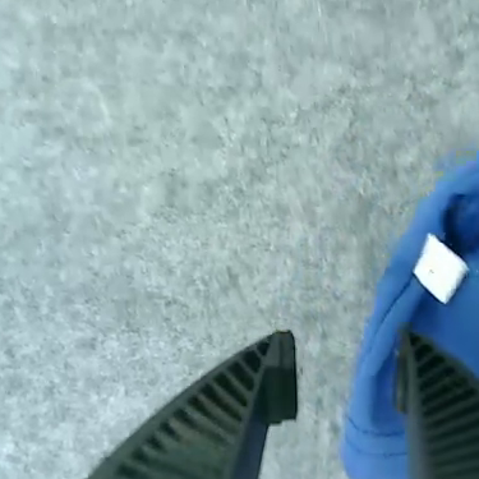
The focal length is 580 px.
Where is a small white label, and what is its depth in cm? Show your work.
Position in the image: (438, 268)
Opposite edges: (420, 254), (457, 286)
Apparent size = sqrt((457 - 420)^2 + (286 - 254)^2) = 49 px
True size ≈ 1.2 cm
Depth = focal length * true size / apparent size = 580 * 1.2 / 49 = 14.2 cm
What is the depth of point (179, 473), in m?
0.089
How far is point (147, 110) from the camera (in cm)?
21.2
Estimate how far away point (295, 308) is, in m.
0.195
